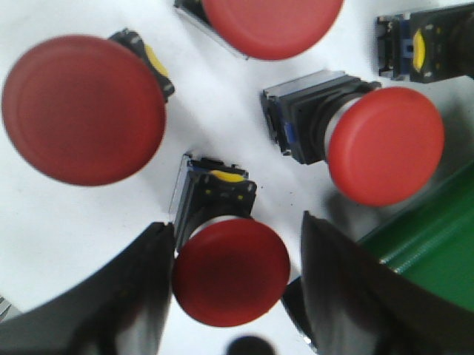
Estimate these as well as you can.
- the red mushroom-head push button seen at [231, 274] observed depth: 11.5 centimetres
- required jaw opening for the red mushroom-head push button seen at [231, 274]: 3.8 centimetres
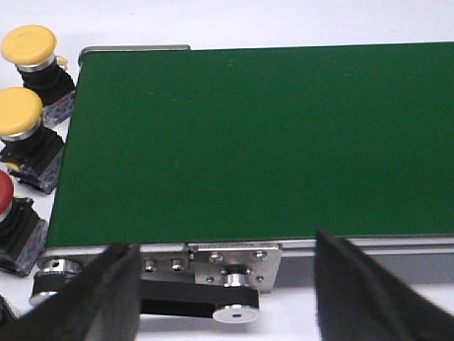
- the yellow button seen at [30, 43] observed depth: 34.5 centimetres
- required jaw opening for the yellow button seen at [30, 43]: 3.7 centimetres
